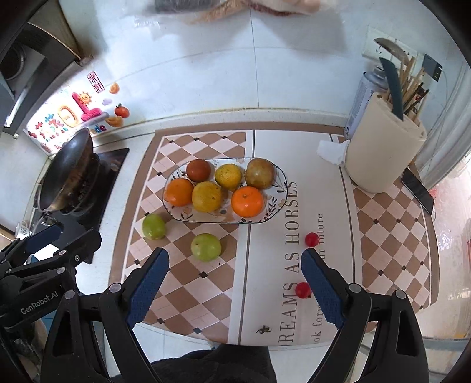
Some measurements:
Question: How wide must the gripper open to fit around the round yellow citrus located at (206, 196)? [centimetres] Number only.
Answer: 5.9

Question: Let me know the depth of the small red ball located at (311, 239). [centimetres] Number only.
Answer: 32.1

Question: Work out how far the cream utensil holder is from the camera's viewpoint. [centimetres] Number only.
Answer: 25.2

